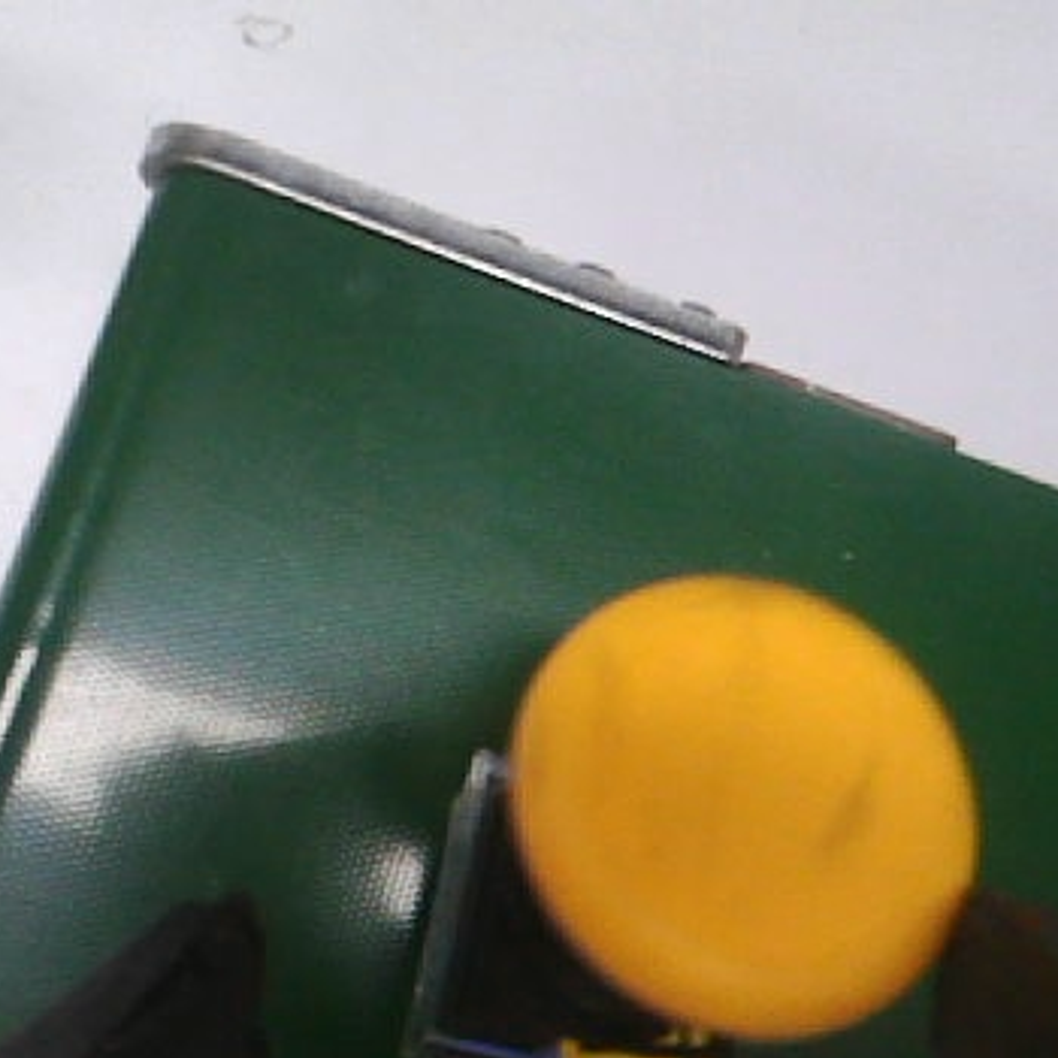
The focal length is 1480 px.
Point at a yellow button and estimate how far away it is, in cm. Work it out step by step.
Position in the image: (742, 793)
Endpoints: (569, 633), (913, 977)
Apparent span = √((913 - 569)² + (977 - 633)²) = 486 px
Physical span ≈ 4.4 cm
Distance = focal length · physical span / apparent span = 1480 · 4.4 / 486 = 13.4 cm
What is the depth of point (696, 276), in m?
0.271
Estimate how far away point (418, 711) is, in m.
0.186
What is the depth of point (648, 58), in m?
0.273
